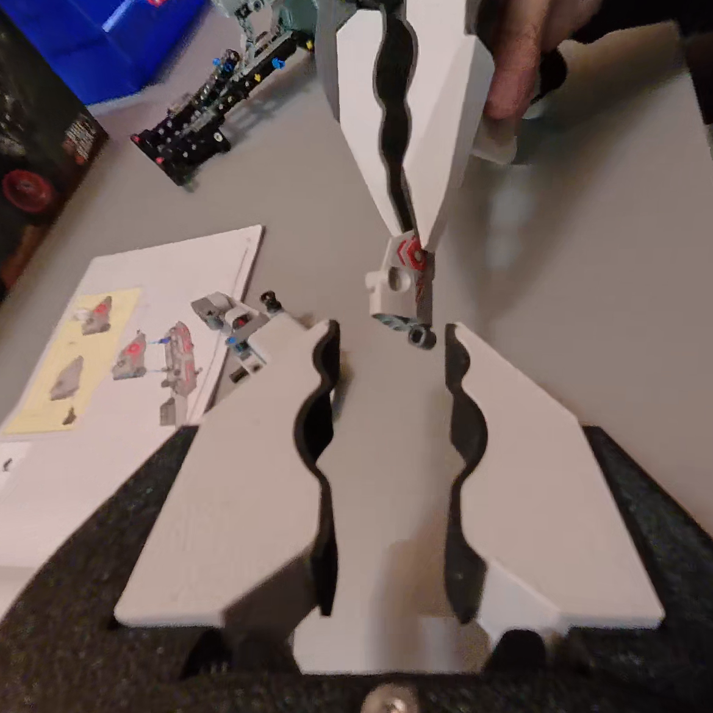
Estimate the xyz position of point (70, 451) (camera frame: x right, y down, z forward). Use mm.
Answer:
(-137, 47, 247)

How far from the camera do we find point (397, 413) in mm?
199

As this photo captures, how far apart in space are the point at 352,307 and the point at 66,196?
0.962 feet

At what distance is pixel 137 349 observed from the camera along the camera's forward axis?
276mm

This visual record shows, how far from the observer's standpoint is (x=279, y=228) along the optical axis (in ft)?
0.96

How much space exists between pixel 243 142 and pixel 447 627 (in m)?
0.34

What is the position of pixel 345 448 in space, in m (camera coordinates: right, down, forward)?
(-0.004, 0.038, 0.198)

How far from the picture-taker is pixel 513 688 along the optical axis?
0.162 ft

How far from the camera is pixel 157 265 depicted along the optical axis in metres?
0.32

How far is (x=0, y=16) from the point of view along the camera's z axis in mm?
370

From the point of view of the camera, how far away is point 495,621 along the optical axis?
6.8 centimetres

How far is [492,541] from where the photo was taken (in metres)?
0.07

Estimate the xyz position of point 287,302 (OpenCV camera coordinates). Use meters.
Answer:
(-0.034, -0.027, 0.257)

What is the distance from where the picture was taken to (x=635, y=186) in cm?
22.0
